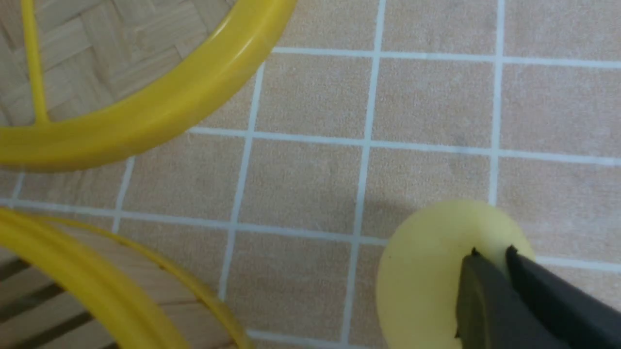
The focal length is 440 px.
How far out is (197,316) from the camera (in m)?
0.13

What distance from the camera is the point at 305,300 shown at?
0.542 ft

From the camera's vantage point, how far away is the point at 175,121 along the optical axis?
0.581ft

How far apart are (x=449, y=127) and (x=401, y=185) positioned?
0.03 m

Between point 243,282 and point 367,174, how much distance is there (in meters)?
0.06

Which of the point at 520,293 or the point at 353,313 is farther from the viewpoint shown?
the point at 353,313

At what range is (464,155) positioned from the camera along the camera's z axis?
17.3cm

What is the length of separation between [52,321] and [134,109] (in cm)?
8.0

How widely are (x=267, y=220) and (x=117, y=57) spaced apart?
0.09 metres

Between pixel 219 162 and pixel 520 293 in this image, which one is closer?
pixel 520 293

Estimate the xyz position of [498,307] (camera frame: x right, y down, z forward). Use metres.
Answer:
(0.035, 0.025, 0.088)

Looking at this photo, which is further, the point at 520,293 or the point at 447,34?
the point at 447,34

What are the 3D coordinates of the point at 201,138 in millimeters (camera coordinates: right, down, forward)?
(-50, -19, 187)

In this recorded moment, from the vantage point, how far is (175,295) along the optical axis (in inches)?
5.26

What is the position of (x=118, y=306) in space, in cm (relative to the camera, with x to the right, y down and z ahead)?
(-4.9, 3.0, 10.7)

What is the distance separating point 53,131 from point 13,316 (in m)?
0.07

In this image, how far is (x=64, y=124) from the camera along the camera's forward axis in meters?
0.17

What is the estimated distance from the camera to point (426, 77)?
182 millimetres

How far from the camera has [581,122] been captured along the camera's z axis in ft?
0.56

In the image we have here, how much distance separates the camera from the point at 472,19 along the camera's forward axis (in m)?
0.19

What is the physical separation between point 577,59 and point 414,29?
0.214 ft
